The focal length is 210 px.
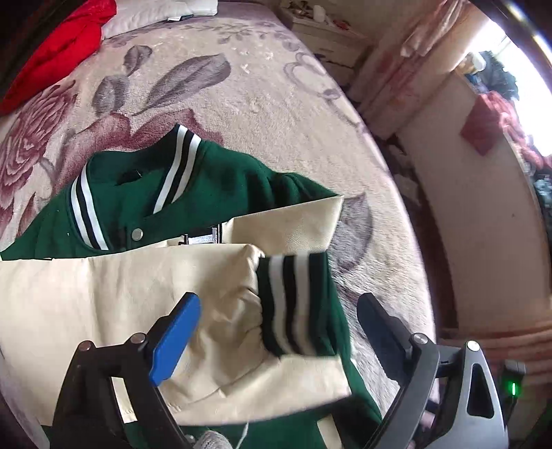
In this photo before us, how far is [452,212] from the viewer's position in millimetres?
858

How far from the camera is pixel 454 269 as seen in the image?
861mm

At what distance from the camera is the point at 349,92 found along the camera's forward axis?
3.891 feet

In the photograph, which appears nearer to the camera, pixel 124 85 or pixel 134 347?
pixel 134 347

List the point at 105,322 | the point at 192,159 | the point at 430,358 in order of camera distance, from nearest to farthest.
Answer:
the point at 430,358 → the point at 105,322 → the point at 192,159

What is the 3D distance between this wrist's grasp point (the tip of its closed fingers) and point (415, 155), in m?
1.33

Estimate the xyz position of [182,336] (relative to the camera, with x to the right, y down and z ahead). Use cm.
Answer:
(-4.6, 5.0, 8.6)

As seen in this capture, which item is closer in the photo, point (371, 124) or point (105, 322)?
point (105, 322)

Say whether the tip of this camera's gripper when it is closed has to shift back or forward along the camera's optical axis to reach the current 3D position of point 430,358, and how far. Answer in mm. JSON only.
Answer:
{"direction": "back", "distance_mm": 78}

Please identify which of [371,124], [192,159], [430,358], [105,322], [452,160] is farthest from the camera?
[371,124]

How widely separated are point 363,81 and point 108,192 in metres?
1.51

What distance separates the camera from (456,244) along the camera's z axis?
0.84m

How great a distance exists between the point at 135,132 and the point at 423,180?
52.80 inches

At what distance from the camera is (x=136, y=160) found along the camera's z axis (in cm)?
20.7

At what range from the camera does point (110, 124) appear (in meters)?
0.23

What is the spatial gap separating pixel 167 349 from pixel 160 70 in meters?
0.47

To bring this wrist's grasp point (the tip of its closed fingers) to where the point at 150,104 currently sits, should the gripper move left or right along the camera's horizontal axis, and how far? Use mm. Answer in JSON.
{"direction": "left", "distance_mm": 211}

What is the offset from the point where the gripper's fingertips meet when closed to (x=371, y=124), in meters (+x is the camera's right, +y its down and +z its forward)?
(0.598, -0.731, 1.003)

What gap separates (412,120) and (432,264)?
0.84m

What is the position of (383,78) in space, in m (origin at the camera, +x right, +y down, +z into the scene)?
(0.633, -0.927, 0.898)

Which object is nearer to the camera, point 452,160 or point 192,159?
point 192,159

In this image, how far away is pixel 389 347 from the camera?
72mm

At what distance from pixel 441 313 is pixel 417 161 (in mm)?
921

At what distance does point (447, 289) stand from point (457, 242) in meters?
0.28

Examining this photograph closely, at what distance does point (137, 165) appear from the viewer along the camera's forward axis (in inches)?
8.12

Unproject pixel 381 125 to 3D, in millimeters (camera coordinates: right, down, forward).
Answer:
(631, -652, 1056)

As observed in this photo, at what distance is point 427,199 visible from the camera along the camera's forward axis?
1012 mm
